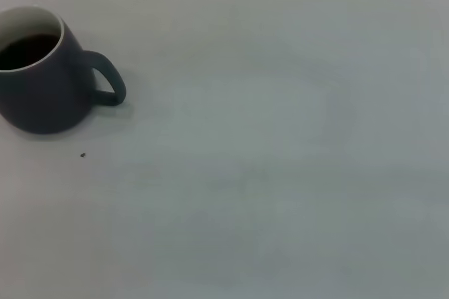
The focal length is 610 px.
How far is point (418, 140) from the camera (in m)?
0.57
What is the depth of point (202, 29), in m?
0.65
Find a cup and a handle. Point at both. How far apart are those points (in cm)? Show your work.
Cup: pixel (34, 68), depth: about 51.7 cm
Handle: pixel (94, 60), depth: about 54.9 cm
Difference in the image plane: about 4.3 cm
Depth difference = 54.9 - 51.7 = 3.2 cm
Total distance = sqrt(difference in the image plane^2 + depth difference^2) = sqrt(4.3^2 + 3.2^2) = 5.4 cm
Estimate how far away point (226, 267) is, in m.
0.51
